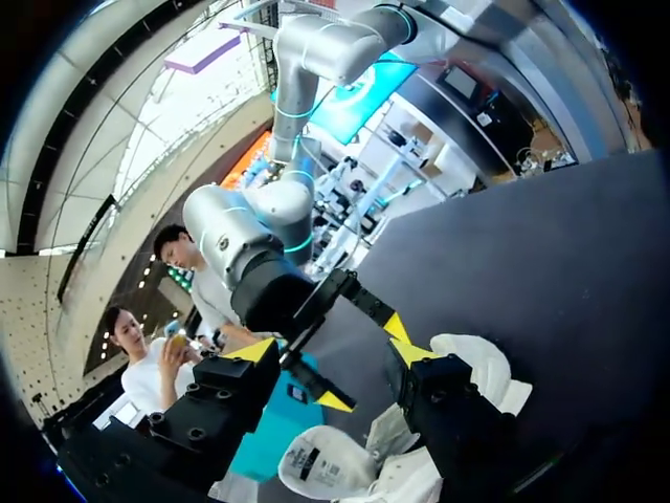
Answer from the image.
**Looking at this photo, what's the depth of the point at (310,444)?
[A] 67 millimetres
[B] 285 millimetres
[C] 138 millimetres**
[C]

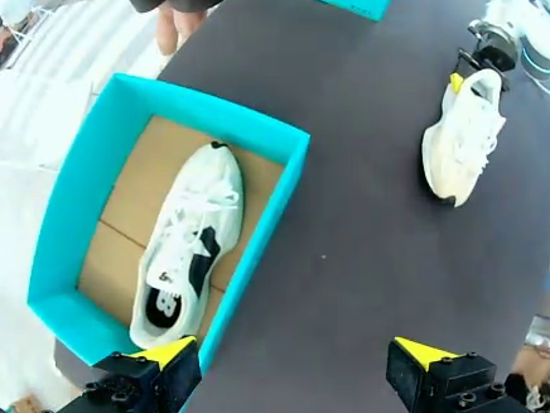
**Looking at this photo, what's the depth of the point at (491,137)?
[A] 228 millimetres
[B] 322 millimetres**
[B]

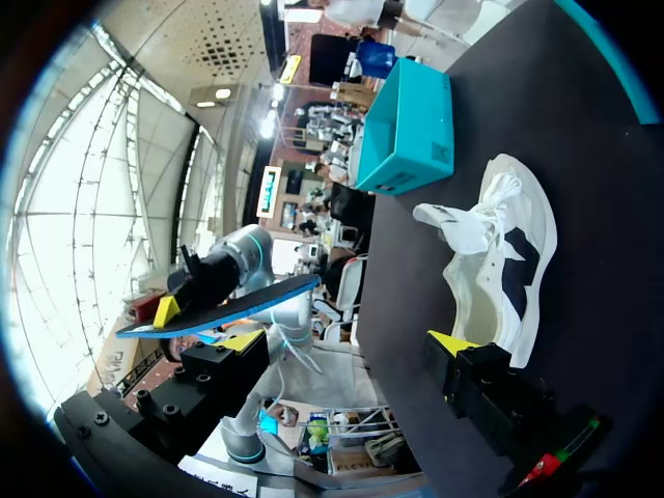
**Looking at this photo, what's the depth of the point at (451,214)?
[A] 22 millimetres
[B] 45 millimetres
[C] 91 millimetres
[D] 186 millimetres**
[D]

